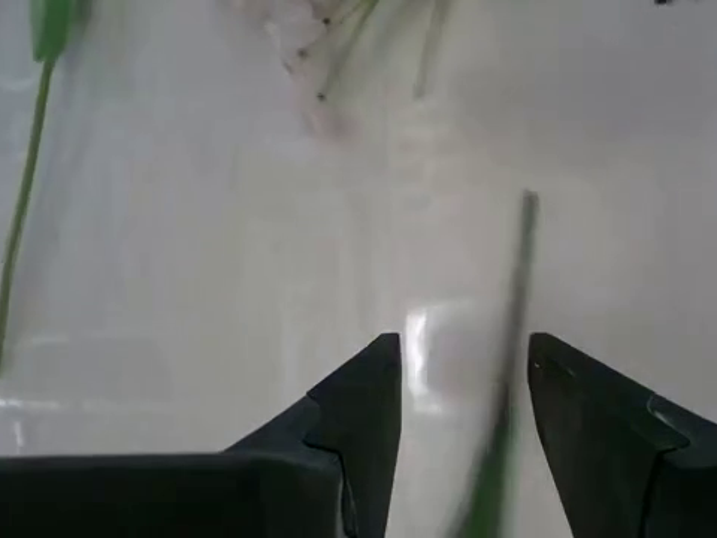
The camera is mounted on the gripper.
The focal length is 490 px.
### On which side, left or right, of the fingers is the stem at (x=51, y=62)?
Left.

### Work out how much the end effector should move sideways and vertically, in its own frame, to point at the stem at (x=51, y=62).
Left: 241 mm, then up: 78 mm.

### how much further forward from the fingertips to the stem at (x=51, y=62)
Around 228 mm.

